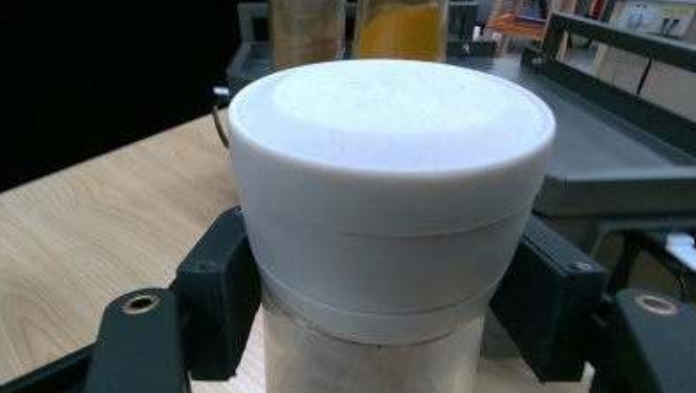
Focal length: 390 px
Q1. Say the depth of the dark grey tray at <611, 140>. I need it in meters. No need to be exact. Digits only.
A1. 0.24

Q2. Let me check the distance from the spot at <440, 43> to the dark grey tray at <611, 140>. I need it in meters. No need to be exact. Digits only.
A2. 0.12

Q3. Distance of the spot at <516, 225> relative to the spot at <661, 287>? I need it in meters. No need to be exact. Digits only.
A3. 0.17

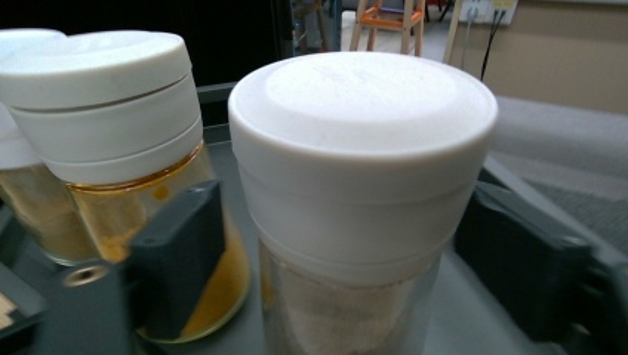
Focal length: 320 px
Q4. Say the depth of the spot at <455, 339>. I need it in meters. No need to be exact. Digits only.
A4. 0.16

Q5. Let me check the distance from the spot at <455, 339> to the spot at <513, 105>. I need it in meters. No need to be exact. Digits only.
A5. 2.30

Q6. Distance of the spot at <474, 296> relative to the spot at <590, 96>? I need it in meters. No need to be exact. Digits only.
A6. 1.56

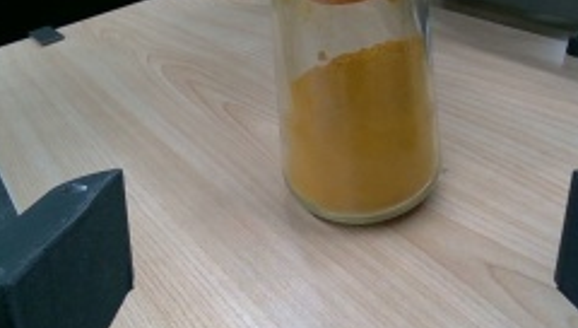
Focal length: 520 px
Q7. Say the depth of the orange spice jar at <357, 114>. I need it in meters. No need to be exact. Digits only.
A7. 0.18

Q8. Let me check the distance from the spot at <328, 138> to the spot at <307, 145>. I need it in meters. No need to be exact. Digits only.
A8. 0.01

Q9. Distance of the orange spice jar at <357, 114> relative to the spot at <167, 129>? I need it in meters. No need to be exact. Digits only.
A9. 0.14

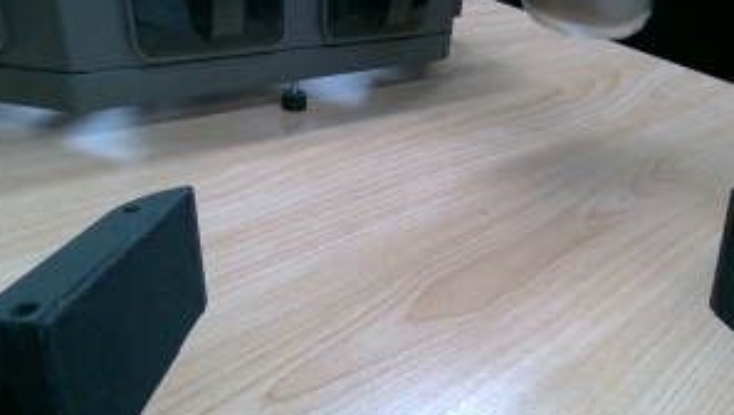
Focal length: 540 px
Q10. Say the depth of the spot at <562, 159>. I need it in meters. No need to be exact. Digits only.
A10. 0.33

Q11. Let me check the distance from the spot at <70, 364> to the dark grey tray at <35, 62>. I need it in meters. No need to be exact. Digits only.
A11. 0.26

Q12. Distance of the spot at <700, 90> relative to the spot at <164, 30>? I need it in meters. No need to be exact. Digits only.
A12. 0.47

